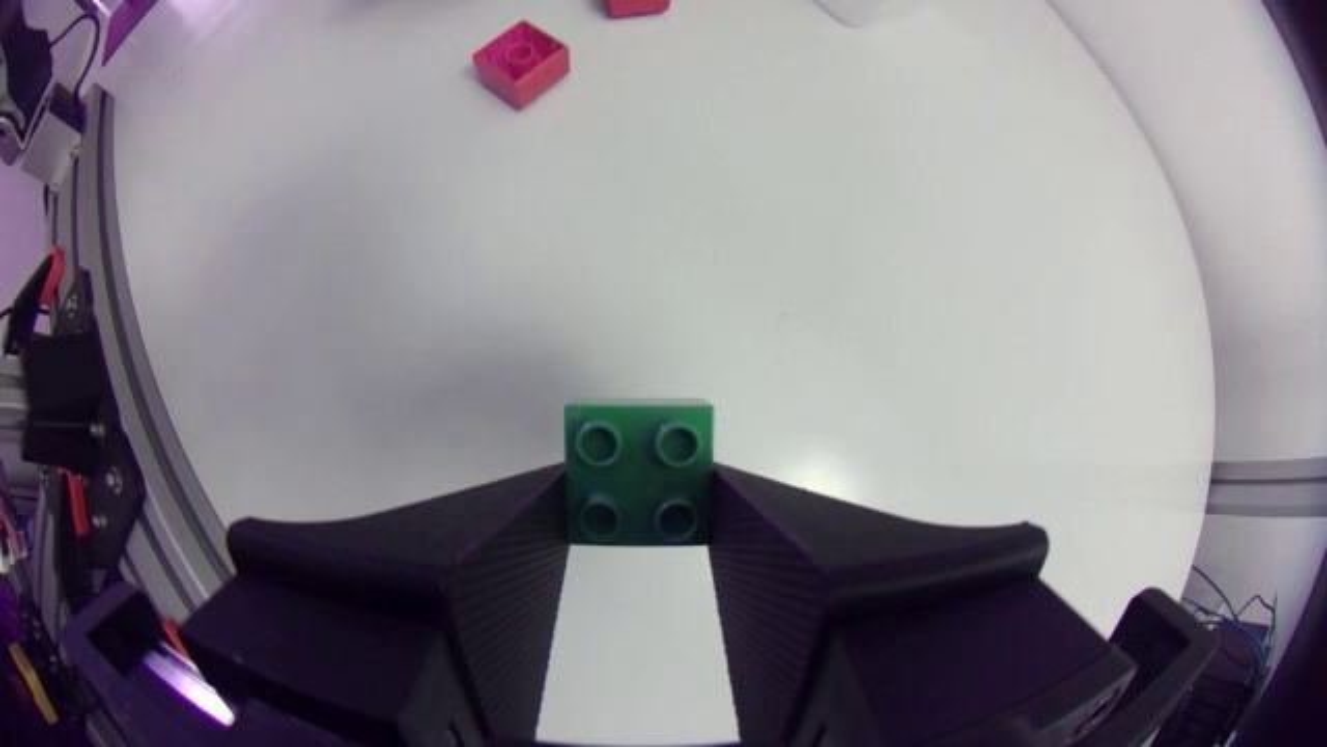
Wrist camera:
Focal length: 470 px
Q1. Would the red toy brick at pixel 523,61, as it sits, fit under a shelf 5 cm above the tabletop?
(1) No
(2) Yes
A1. (2)

